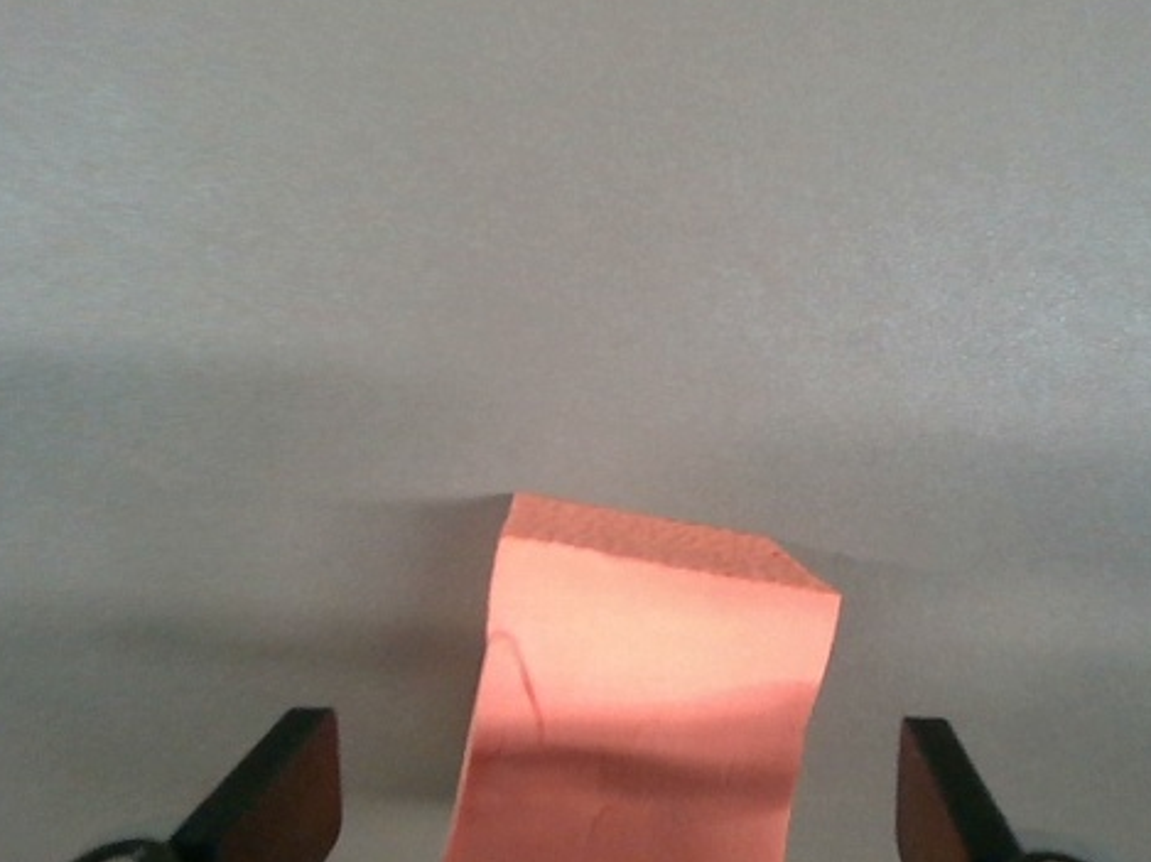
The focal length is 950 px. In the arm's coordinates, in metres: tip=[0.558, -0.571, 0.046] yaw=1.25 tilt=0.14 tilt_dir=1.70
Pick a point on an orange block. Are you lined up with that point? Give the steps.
Orange block: at (636, 760)
Where the gripper would land: (620, 770)
Error right in the image ≈ 0.003 m
Error up in the image ≈ 0.005 m
Image right, in the arm's axes = (cos(yaw), sin(yaw)) = (cos(1.25), sin(1.25)) = (0.315, 0.949)
Image up, in the arm's axes = (-sin(yaw), cos(yaw)) = (-0.949, 0.315)
Move = error right · image right + error up · image up = 0.003 · (0.315, 0.949) + 0.005 · (-0.949, 0.315) = (-0.004, 0.004) m
Goal = tip + move = (0.558, -0.571) + (-0.004, 0.004) = (0.554, -0.567) m
Length of the move = √((-0.004)² + 0.004²) = 0.006 m
Lined up (within 0.02 m)? 0.006 < 0.02, so yes
